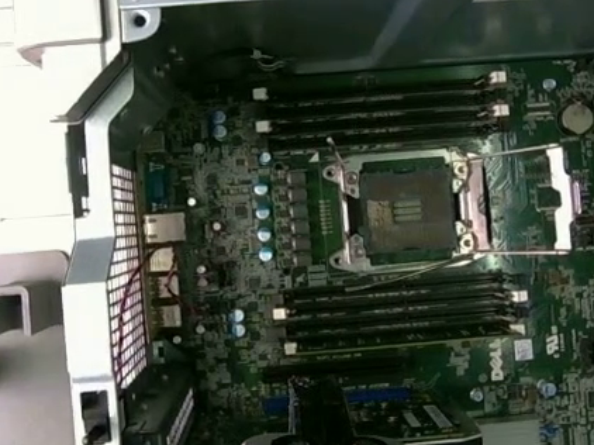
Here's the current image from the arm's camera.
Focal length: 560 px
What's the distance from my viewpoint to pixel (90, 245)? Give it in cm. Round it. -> 21 cm.
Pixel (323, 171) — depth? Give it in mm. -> 355 mm.
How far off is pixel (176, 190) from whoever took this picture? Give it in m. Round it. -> 0.35 m.
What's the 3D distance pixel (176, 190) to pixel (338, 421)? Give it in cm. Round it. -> 24 cm.
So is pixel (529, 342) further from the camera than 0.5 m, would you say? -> No.
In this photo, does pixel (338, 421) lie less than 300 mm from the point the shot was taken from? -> Yes.
